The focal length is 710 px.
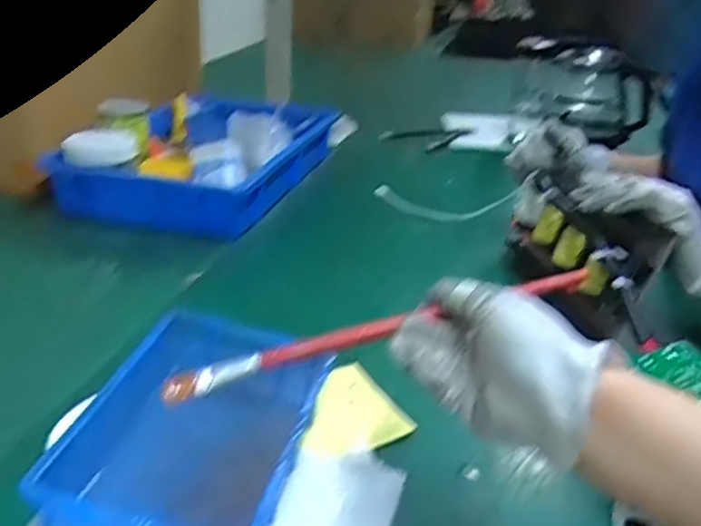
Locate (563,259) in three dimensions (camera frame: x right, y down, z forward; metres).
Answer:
(0.220, -0.003, 0.729)

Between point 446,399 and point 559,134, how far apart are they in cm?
56.6

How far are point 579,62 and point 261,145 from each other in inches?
26.28

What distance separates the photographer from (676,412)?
336mm

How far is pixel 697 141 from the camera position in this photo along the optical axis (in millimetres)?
776

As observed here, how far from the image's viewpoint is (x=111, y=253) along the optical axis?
0.860 meters

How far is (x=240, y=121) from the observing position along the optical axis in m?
1.053

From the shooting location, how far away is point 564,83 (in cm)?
135.8

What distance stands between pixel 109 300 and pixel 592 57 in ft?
3.269

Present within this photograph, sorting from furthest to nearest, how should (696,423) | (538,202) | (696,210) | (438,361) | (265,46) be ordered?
(265,46) → (538,202) → (696,210) → (438,361) → (696,423)

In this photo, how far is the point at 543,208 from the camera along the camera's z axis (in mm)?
797

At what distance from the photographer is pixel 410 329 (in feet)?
1.310

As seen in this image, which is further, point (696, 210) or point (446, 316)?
point (696, 210)

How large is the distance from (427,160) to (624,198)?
0.723 m

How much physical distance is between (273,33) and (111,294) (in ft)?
2.792

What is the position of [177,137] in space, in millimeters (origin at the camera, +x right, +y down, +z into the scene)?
(-294, -213, 1201)

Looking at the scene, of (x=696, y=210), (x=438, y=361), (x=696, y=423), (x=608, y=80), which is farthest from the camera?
(x=608, y=80)

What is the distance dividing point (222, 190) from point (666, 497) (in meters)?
0.668

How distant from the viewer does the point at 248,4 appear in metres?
1.410

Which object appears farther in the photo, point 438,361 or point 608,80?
point 608,80

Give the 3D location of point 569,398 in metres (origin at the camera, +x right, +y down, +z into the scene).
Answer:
(0.105, 0.065, 0.340)

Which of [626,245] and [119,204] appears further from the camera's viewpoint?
[119,204]

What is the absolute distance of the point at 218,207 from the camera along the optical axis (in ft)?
2.930
